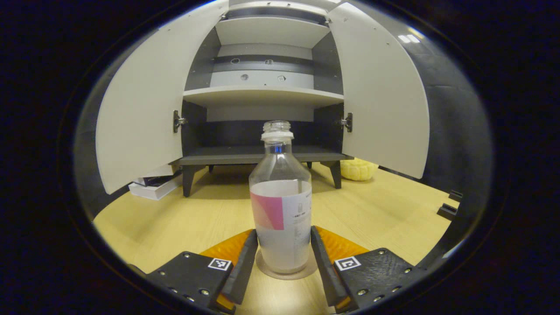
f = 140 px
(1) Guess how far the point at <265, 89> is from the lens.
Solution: Seen from the camera, the point at <265, 89> lies at a depth of 310 mm.
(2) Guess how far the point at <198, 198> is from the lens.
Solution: Seen from the camera, the point at <198, 198> lies at a depth of 343 mm.
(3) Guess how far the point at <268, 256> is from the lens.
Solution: Seen from the camera, the point at <268, 256> lies at a depth of 109 mm.
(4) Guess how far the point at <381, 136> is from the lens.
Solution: Seen from the camera, the point at <381, 136> lies at a depth of 247 mm.
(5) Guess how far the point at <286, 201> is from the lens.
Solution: Seen from the camera, the point at <286, 201> lies at a depth of 94 mm.
